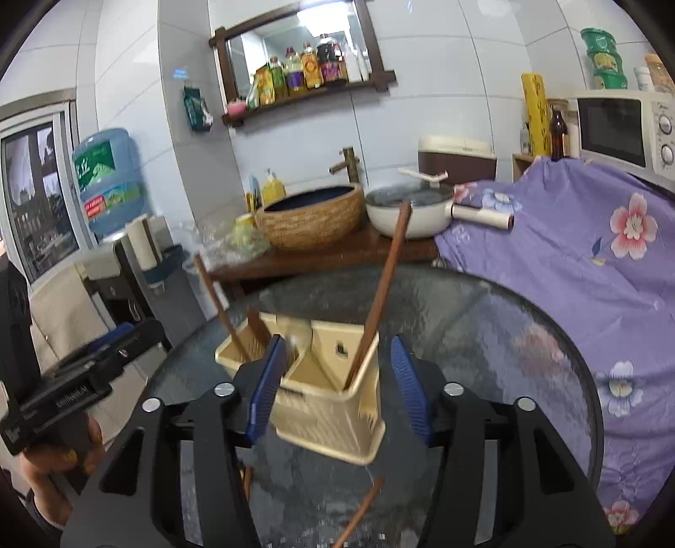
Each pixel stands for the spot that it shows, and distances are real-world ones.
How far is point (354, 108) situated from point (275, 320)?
1006mm

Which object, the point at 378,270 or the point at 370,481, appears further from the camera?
the point at 378,270

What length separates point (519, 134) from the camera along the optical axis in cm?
83.7

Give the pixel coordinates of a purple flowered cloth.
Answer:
(590, 261)

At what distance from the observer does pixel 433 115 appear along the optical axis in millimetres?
894

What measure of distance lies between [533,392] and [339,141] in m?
1.086

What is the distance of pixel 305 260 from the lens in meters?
0.776

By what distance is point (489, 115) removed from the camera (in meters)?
0.834

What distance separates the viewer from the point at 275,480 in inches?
9.01

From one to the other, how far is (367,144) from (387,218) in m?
0.485

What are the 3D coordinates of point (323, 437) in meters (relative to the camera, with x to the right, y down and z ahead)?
(-0.015, 0.171, 0.229)

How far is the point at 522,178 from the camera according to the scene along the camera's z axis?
2.491ft

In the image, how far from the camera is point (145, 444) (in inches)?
1.77

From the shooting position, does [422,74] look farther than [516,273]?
Yes

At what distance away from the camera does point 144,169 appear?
758 mm

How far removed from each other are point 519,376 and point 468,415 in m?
0.322

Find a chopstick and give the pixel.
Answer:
(384, 295)

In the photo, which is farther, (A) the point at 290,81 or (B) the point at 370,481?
(A) the point at 290,81

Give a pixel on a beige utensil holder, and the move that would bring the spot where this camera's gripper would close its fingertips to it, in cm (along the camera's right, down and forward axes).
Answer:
(329, 417), offset (-0.7, 8.3, 6.0)

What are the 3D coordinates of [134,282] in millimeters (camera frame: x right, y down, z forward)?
(-699, 36, 696)
